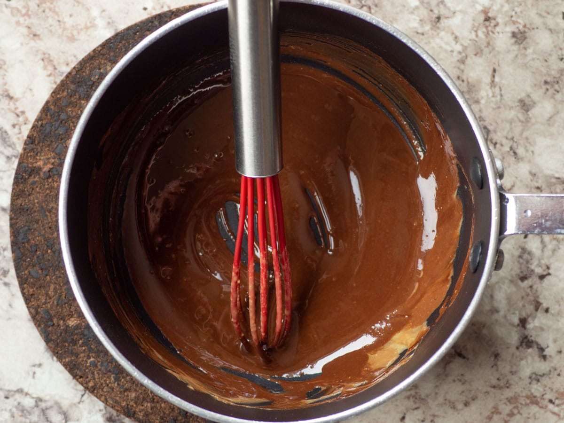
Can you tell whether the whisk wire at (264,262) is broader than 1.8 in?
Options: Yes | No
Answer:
No
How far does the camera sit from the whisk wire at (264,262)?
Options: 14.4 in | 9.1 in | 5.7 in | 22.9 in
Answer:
14.4 in
